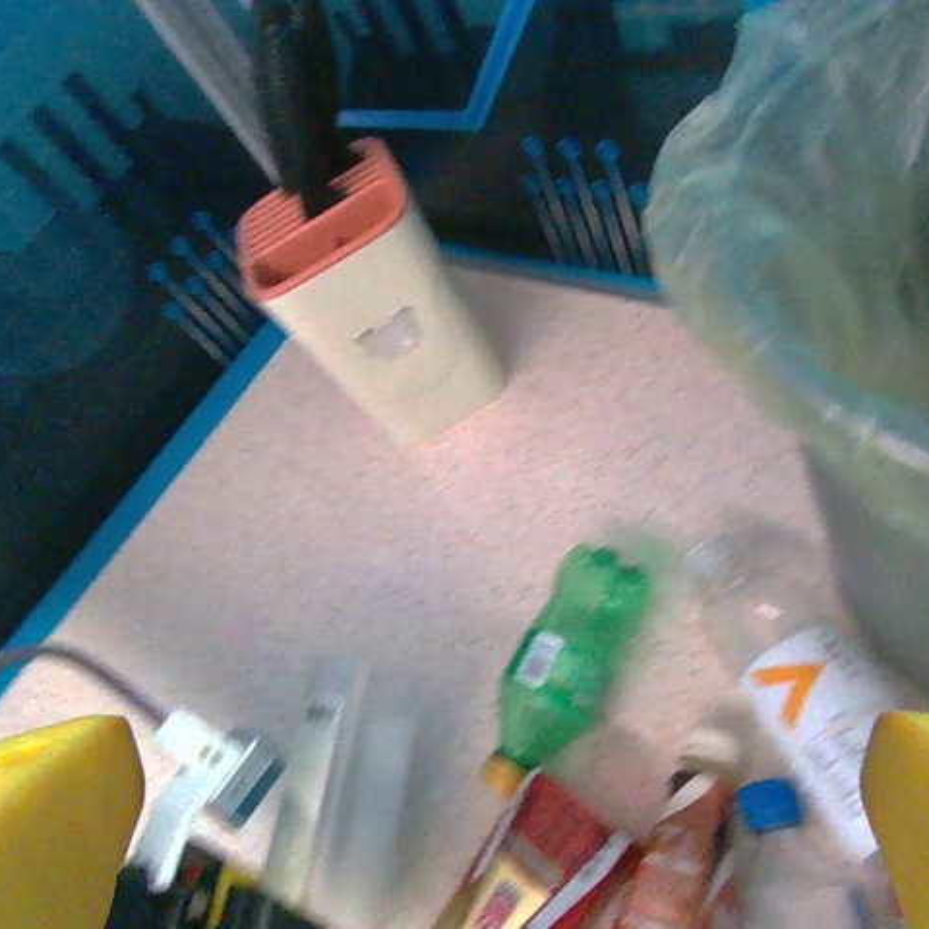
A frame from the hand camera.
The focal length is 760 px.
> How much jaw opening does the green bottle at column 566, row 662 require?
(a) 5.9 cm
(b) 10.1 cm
a
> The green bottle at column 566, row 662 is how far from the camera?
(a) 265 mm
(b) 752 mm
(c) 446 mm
c
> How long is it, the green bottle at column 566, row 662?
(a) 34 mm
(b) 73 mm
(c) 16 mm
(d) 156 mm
d
